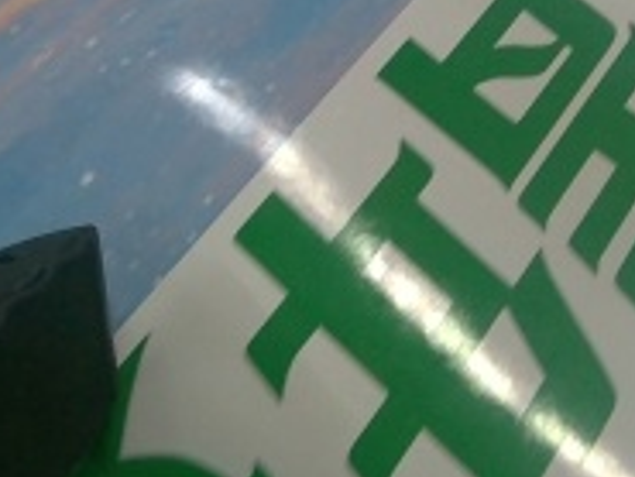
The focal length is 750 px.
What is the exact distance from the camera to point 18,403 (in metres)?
0.072

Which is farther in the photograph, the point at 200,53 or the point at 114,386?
the point at 200,53

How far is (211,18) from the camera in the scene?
0.128 m

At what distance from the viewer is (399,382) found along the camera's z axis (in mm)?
98

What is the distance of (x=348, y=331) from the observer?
10.2 centimetres

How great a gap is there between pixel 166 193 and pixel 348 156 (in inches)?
1.09

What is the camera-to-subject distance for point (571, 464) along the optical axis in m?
0.091

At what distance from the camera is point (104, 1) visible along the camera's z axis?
0.133m

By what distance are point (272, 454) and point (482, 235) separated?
0.041 m

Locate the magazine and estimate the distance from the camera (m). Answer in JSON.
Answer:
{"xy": [197, 193], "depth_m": 0.114}

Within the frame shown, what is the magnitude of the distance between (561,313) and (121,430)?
57 millimetres

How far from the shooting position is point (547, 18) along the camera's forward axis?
0.119 meters

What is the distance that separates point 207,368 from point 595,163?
0.062 metres

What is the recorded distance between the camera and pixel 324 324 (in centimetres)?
10.3

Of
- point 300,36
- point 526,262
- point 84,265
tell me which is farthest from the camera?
point 300,36

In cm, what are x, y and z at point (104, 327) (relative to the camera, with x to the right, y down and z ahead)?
(-2.3, 1.0, 8.4)

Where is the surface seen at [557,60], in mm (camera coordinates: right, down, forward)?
(39, -29, 115)
